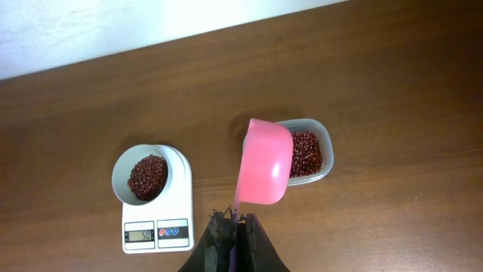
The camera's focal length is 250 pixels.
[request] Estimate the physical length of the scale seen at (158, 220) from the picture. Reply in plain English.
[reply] Looks like 218 mm.
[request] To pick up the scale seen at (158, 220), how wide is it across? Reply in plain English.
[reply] It's about 135 mm across.
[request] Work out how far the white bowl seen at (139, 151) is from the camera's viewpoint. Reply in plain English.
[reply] Roughly 507 mm.
